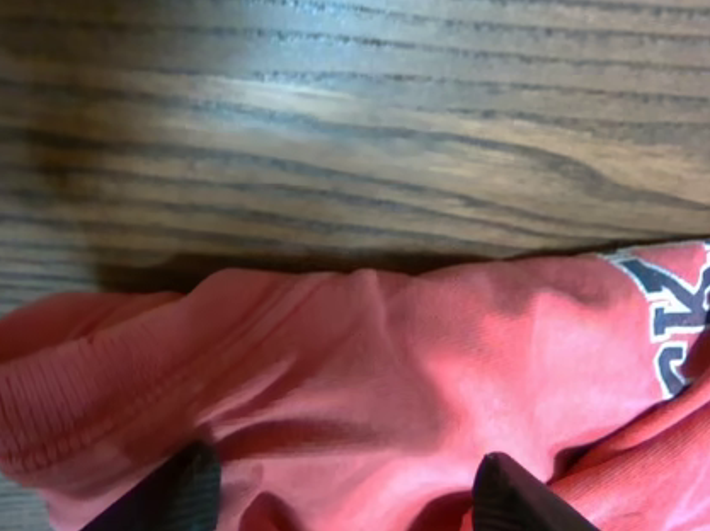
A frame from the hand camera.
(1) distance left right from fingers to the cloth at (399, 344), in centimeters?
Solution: Right 1.1 cm.
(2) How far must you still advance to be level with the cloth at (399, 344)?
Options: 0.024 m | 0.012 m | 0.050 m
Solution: 0.024 m
